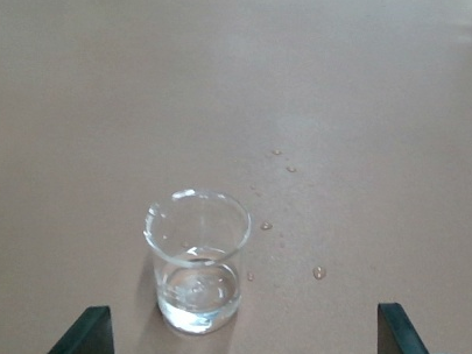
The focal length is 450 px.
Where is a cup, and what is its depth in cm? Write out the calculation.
Position in the image: (197, 231)
Opposite edges: (182, 331), (203, 190)
Size in pixels = √((203 − 182)² + (331 − 190)²) = 143 px
True size ≈ 7.3 cm
Distance from the camera = focal length × true size / size in pixels = 450 × 7.3 / 143 = 23.0 cm
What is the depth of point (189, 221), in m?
0.233
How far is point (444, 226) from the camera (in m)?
0.314
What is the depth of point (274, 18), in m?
0.598
